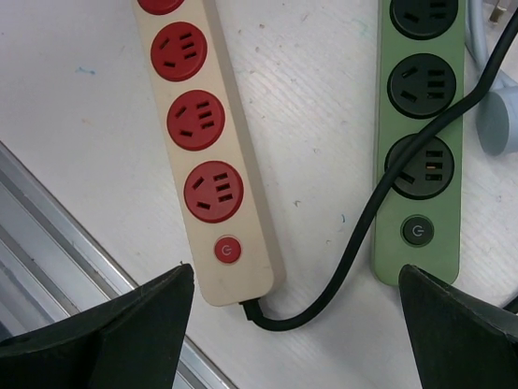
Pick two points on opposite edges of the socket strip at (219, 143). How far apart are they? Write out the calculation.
Real size: about 5.1 cm
Endpoints: (168, 155), (250, 136)
Size in the image = sqrt((250 - 168)^2 + (155 - 136)^2) = 84 px
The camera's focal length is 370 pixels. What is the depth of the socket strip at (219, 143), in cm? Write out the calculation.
Depth = focal length * real size / size in the image = 370 * 5.1 / 84 = 22.5 cm
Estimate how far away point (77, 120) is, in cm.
26.1
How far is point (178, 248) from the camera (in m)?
0.246
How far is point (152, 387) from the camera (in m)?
0.109
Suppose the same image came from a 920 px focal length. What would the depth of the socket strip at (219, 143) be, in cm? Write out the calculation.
Depth = focal length * real size / size in the image = 920 * 5.1 / 84 = 55.9 cm
